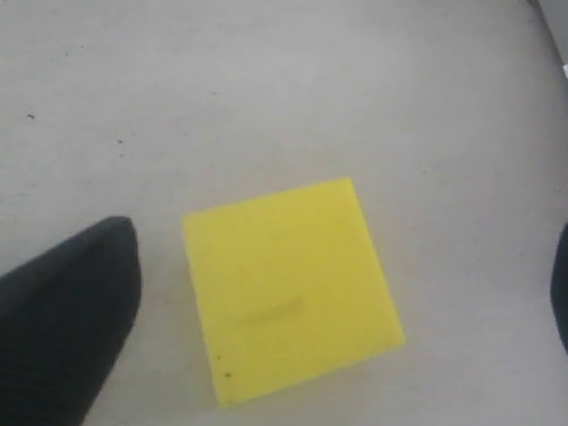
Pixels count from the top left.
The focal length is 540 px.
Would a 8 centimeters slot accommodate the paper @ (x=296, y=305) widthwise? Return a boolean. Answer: True
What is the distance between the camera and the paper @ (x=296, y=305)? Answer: 17.8 centimeters.
